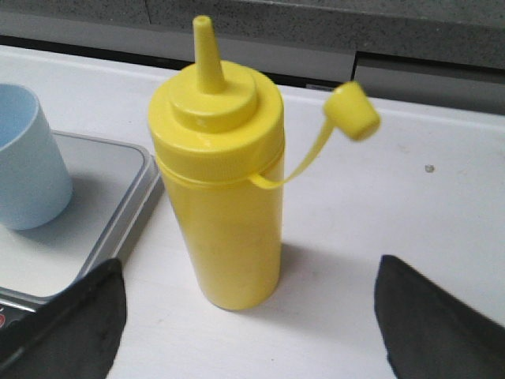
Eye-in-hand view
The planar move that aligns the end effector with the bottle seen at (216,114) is 1.7 cm to the left and 4.1 cm up.
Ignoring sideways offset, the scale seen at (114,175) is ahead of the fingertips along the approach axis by 19.7 cm.
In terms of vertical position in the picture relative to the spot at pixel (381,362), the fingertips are further up.
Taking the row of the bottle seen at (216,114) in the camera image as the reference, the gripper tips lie below it.
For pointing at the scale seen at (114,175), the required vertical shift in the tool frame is down.
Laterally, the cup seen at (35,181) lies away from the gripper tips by 14.2 cm to the left.
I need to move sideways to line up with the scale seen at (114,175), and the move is 11.4 cm to the left.
